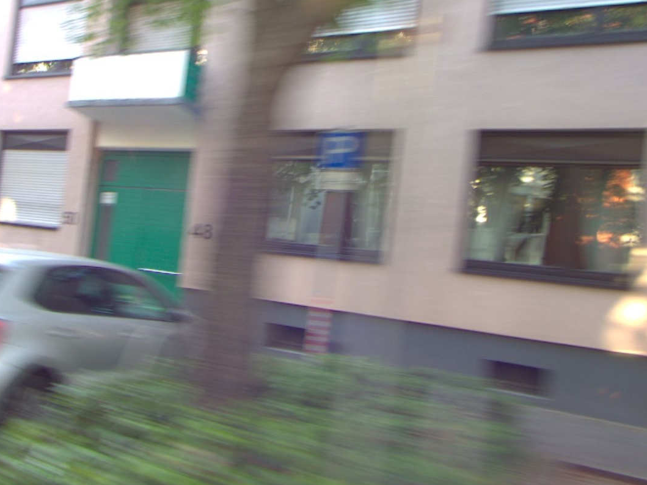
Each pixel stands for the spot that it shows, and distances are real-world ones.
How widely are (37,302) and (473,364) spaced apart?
238 inches

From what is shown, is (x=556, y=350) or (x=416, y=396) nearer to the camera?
(x=416, y=396)

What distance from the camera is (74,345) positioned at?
14.6 feet

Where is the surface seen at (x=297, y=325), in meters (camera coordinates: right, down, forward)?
(-0.43, 1.27, 9.49)

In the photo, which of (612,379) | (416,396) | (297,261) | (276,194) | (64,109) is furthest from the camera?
(64,109)

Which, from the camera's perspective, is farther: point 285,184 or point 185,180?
point 185,180

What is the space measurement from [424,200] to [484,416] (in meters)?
3.59

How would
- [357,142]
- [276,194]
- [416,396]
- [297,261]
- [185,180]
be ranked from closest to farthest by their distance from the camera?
[276,194] < [416,396] < [357,142] < [297,261] < [185,180]

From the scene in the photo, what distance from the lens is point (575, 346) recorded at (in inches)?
318

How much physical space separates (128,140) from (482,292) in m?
6.94

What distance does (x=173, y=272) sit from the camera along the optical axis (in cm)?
1078

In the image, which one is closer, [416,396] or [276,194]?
[276,194]

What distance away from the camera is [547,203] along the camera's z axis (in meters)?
13.8

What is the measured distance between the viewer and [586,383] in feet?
26.2

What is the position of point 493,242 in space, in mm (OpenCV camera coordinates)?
(2459, 19, 9188)

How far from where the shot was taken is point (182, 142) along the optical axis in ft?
35.3

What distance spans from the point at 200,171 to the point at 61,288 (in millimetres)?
5988

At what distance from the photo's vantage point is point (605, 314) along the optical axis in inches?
314

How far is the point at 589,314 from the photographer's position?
8043mm

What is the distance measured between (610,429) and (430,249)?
10.1ft

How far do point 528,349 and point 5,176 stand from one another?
10814 mm

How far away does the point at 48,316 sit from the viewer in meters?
4.30

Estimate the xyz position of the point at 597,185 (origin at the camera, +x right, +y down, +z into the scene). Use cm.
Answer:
(368, -73, 874)
